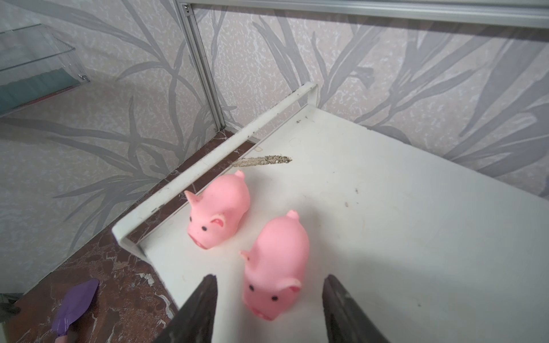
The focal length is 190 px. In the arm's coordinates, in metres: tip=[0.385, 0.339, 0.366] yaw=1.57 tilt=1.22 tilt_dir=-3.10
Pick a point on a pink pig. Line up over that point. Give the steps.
Pink pig: at (277, 257)
Spot straight below the gripper: (265, 283)
Offset right in the image ~ 0.007 m
Offset up in the image ~ 0.007 m
Image right, in the arm's axes = (cos(yaw), sin(yaw)) = (cos(1.57), sin(1.57)) = (0.001, 1.000)
Image up, in the arm's axes = (-sin(yaw), cos(yaw)) = (-1.000, 0.001)
Move = offset right * image right + offset up * image up = 0.007 * (0.001, 1.000) + 0.007 * (-1.000, 0.001) = (-0.007, 0.007) m
New position = tip + move = (0.385, 0.339) + (-0.007, 0.007) = (0.378, 0.346) m
Distance to move = sqrt((-0.007)**2 + 0.007**2) = 0.010 m
Lined up before moving (within 0.02 m)? 0.010 < 0.02, so yes
